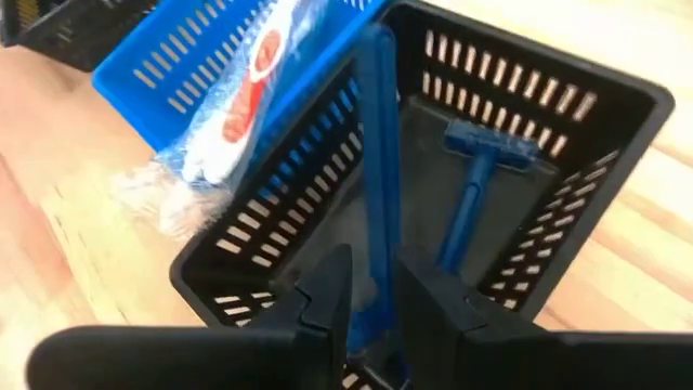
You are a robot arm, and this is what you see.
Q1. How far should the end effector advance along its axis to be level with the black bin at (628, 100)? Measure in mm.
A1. 26mm.

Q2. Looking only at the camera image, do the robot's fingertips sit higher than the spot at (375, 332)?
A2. Yes.

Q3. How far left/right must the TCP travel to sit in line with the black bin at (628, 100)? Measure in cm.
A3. Right by 8.6cm.

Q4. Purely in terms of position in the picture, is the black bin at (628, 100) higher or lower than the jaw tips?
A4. Higher.

